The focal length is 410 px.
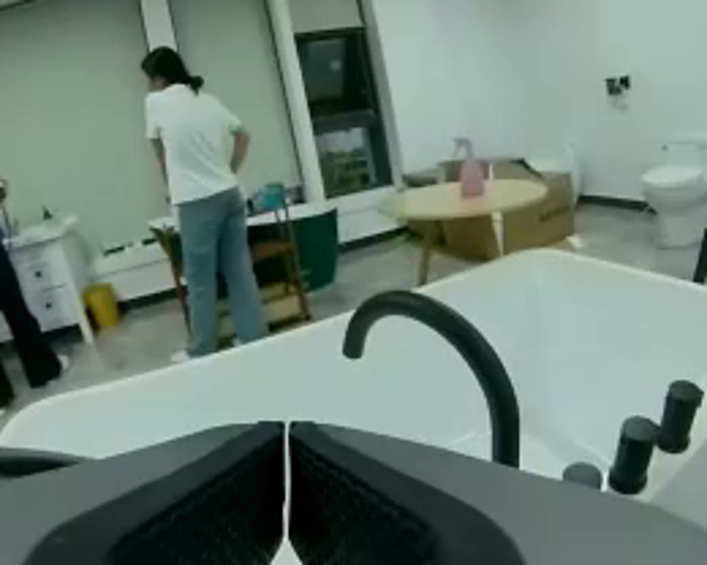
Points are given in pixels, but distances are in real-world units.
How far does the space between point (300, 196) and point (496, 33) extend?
94.90 inches

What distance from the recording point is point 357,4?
2.99 meters

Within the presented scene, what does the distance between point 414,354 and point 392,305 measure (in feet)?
2.37

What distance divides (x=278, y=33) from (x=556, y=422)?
9.826ft

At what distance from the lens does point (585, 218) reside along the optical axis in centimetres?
305.4

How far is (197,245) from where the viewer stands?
1.76m

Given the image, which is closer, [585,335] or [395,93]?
[585,335]

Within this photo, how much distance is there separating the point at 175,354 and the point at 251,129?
1798mm

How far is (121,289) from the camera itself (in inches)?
109.56

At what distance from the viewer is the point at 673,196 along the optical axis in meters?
2.13

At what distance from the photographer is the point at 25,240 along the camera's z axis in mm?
2023

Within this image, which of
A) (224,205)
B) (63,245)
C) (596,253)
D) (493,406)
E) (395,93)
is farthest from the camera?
(395,93)

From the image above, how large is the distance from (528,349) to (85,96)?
10.326 ft

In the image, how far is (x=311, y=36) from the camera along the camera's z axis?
115.26 inches

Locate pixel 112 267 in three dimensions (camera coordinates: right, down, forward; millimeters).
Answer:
(-1769, -73, 2725)

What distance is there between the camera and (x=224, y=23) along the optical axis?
2.63m

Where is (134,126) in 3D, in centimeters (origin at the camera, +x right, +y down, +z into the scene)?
(-161.3, -113.7, 261.9)

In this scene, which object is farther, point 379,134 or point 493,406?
point 379,134

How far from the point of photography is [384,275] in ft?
9.24

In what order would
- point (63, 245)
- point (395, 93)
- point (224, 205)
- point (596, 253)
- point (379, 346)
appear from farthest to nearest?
point (395, 93), point (596, 253), point (63, 245), point (224, 205), point (379, 346)

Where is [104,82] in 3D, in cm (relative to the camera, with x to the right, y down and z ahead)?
(-180.9, -143.9, 243.6)

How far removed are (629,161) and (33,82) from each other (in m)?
4.63

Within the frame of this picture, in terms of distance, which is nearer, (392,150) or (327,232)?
(327,232)
